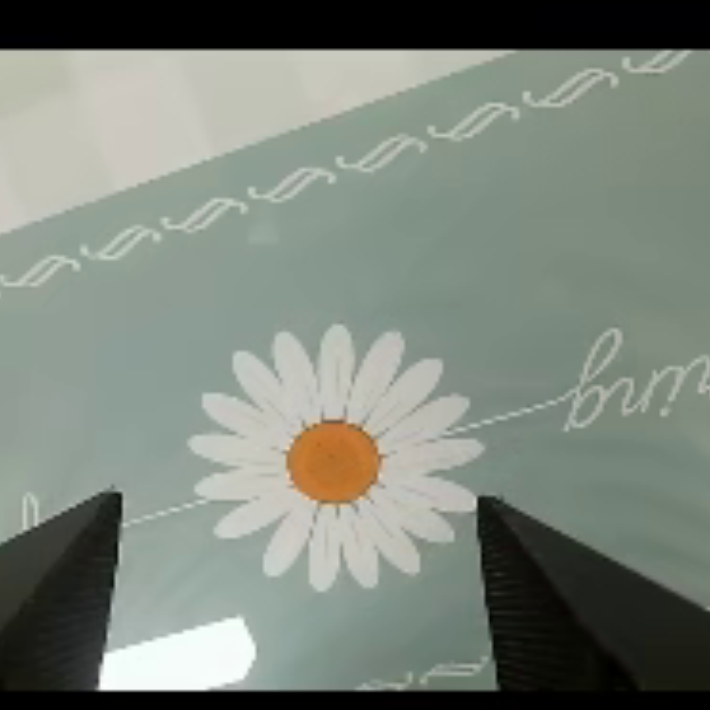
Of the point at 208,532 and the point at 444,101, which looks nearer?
the point at 444,101

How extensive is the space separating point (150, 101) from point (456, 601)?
0.239 m

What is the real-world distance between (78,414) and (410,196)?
16.0cm

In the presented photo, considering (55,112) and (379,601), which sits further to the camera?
(379,601)

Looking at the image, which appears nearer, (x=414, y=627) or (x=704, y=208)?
(x=704, y=208)

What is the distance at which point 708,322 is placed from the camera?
0.355 meters

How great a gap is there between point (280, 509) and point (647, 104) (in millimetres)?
210

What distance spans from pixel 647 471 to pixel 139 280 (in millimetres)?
216

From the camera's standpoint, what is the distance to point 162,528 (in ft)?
1.268

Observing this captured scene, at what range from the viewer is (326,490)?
0.380m

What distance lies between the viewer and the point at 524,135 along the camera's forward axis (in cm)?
33.4

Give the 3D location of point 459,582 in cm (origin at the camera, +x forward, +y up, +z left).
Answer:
(39.3, -9.8, -4.5)

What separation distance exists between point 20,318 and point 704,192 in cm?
26.2

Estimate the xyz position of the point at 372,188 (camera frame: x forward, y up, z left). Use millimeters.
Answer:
(340, 61, -6)

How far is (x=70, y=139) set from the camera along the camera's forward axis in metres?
0.336

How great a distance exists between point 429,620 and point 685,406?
14.0 centimetres

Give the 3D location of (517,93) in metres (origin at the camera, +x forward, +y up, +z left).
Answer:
(0.329, 0.092, -0.057)

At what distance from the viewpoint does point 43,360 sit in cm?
36.3

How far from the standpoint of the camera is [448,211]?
0.342 m

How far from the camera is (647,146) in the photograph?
335 mm

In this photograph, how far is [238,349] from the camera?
0.360 m
